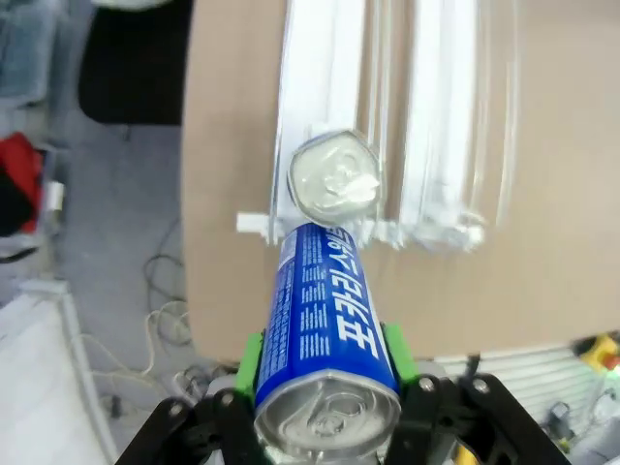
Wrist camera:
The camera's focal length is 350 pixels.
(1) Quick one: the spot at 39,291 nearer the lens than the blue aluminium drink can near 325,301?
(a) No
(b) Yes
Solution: a
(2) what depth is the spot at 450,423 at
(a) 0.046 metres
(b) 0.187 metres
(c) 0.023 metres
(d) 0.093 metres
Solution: d
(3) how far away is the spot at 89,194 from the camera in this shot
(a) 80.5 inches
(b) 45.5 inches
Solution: b
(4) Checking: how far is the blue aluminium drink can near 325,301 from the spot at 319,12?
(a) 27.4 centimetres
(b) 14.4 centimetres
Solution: a
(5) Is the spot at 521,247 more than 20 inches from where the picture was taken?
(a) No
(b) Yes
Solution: a
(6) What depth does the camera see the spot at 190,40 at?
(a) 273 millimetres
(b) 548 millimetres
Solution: a
